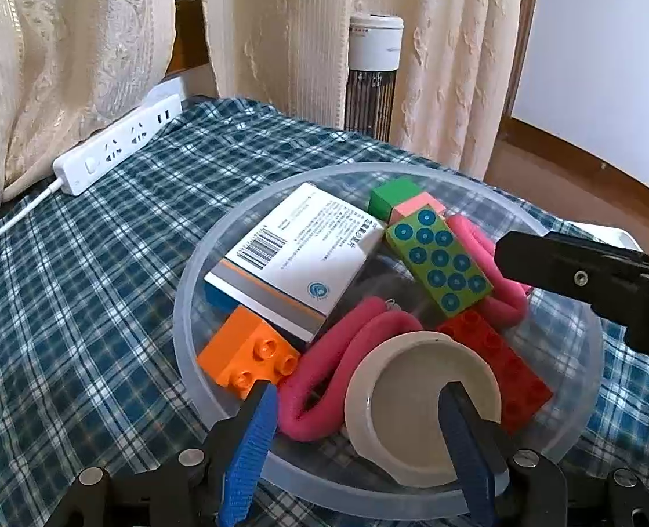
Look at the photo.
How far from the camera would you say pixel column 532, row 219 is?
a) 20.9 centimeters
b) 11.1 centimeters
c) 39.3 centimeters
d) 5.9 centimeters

a

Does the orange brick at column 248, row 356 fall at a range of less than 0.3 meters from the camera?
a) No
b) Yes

b

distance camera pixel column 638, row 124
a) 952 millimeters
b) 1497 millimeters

b

